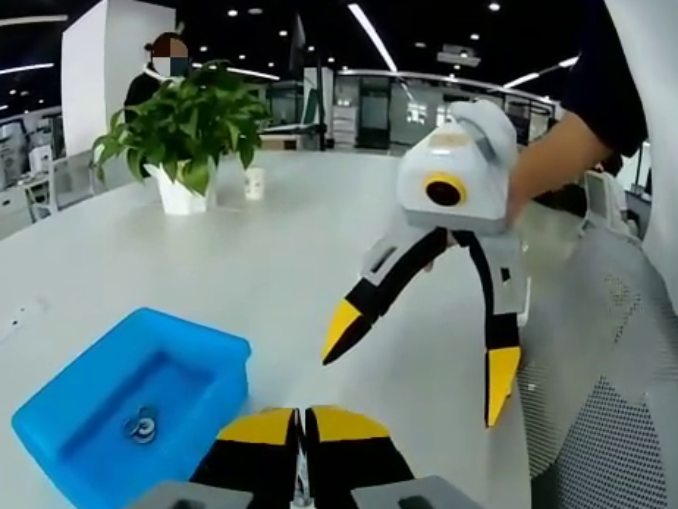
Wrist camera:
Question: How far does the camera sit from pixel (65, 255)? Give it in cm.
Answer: Roughly 42.8 centimeters.

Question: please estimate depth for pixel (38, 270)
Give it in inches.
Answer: Roughly 14.5 inches.

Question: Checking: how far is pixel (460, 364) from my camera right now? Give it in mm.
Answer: Roughly 269 millimeters.

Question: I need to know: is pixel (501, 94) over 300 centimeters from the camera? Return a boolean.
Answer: True

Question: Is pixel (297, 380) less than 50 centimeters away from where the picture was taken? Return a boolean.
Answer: True

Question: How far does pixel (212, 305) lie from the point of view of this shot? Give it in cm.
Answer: Roughly 33.5 centimeters.

